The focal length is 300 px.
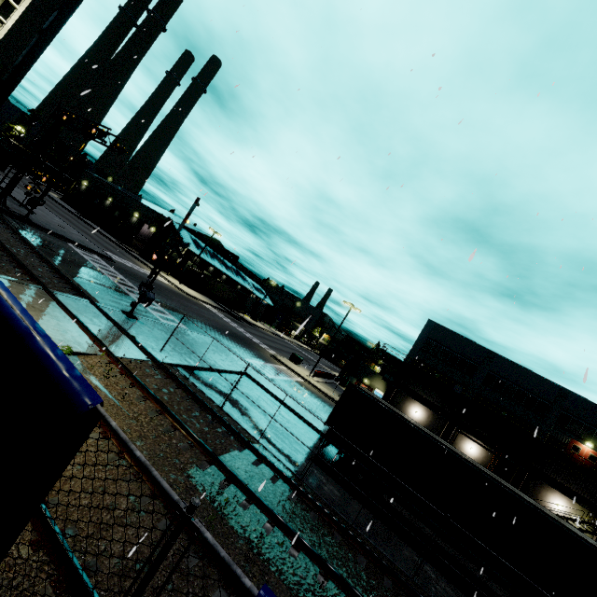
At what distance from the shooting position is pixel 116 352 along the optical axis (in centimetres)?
1103

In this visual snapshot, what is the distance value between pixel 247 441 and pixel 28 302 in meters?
9.13

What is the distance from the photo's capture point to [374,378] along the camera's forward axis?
4888cm

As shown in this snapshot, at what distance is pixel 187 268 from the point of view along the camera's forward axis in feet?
186

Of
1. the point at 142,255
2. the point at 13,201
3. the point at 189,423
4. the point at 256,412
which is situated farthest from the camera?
the point at 142,255

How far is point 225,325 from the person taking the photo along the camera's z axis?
3644cm

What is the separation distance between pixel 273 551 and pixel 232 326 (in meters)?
34.3

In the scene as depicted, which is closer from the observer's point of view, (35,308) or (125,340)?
(35,308)

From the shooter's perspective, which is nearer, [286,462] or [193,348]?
[286,462]

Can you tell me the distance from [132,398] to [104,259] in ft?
83.7

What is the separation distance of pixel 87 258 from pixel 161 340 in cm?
1496

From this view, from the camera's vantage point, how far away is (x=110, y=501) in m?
5.30

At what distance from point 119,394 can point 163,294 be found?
23791mm

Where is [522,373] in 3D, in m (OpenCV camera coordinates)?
(27.24, 9.12, 36.25)

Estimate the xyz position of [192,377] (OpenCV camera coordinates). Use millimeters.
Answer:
(-4871, 3627, 13734)

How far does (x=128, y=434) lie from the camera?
7273 mm

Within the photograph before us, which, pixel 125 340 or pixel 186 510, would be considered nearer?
pixel 186 510

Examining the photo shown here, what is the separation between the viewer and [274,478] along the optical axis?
925cm

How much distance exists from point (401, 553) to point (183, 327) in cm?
1698

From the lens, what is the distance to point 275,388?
66.9 feet

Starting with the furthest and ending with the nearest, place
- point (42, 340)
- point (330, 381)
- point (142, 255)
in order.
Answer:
point (142, 255) > point (330, 381) > point (42, 340)

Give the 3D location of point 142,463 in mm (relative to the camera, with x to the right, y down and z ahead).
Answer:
(-1110, 1170, 2121)

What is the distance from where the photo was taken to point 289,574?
6277 millimetres
